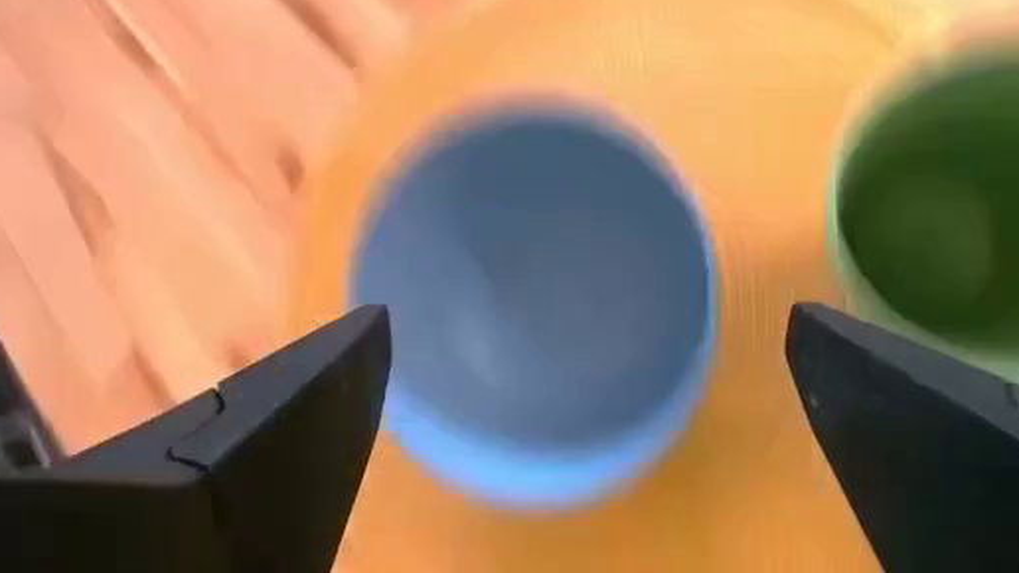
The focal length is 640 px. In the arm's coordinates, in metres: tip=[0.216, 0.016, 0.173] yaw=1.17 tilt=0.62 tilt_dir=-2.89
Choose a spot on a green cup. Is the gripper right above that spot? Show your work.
Green cup: at (994, 186)
Where the gripper would land: (736, 309)
Error right in the image ≈ 0.095 m
Error up in the image ≈ 0.046 m
Image right, in the arm's axes = (cos(yaw), sin(yaw)) = (cos(1.17), sin(1.17)) = (0.390, 0.921)
Image up, in the arm's axes = (-sin(yaw), cos(yaw)) = (-0.921, 0.390)
Move = error right × image right + error up × image up = 0.095 × (0.390, 0.921) + 0.046 × (-0.921, 0.390) = (-0.005, 0.105) m
Goal = tip + move = (0.216, 0.016) + (-0.005, 0.105) = (0.211, 0.121) m
Distance to move = √((-0.005)² + 0.105²) = 0.105 m
Lined up (within 0.02 m)? 0.105 ≥ 0.02, so no
